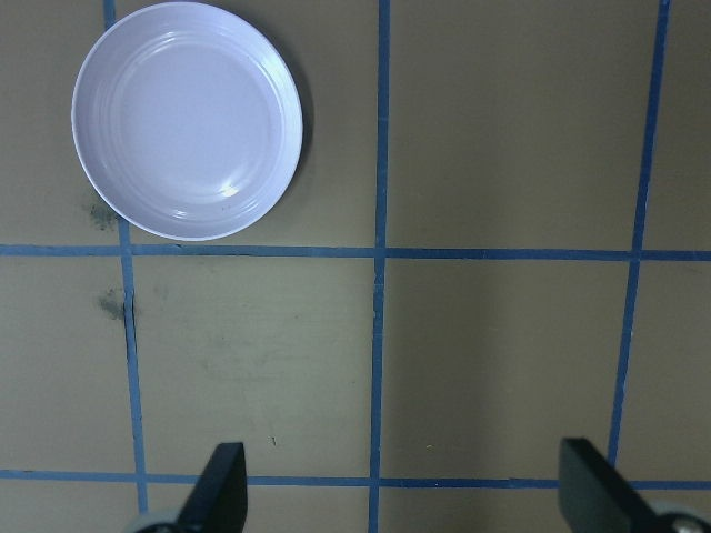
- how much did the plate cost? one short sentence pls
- I can't tell the plate's price from the photo.
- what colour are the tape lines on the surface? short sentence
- The tape lines are blue.
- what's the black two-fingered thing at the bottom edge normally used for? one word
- Gripping
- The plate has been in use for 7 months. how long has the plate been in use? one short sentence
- The plate has been in use for 7 months.
- What's the spatial distance between the spot at pixel (157, 285) and the lavender plate at pixel (188, 121), in mm? A rough figure will do.
- Around 156 mm.
